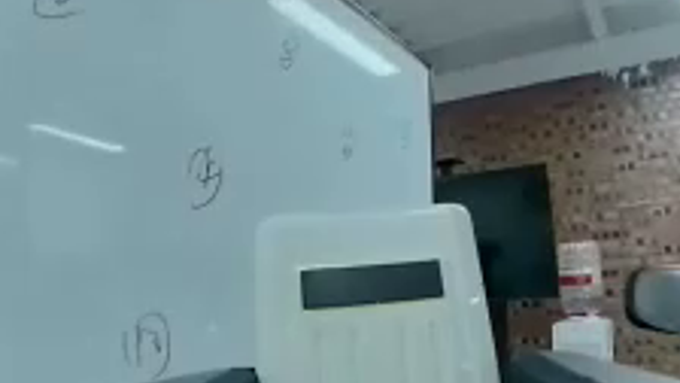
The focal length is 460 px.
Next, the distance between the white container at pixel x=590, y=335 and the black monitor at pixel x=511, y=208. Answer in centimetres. The distance is about 84.8 cm.
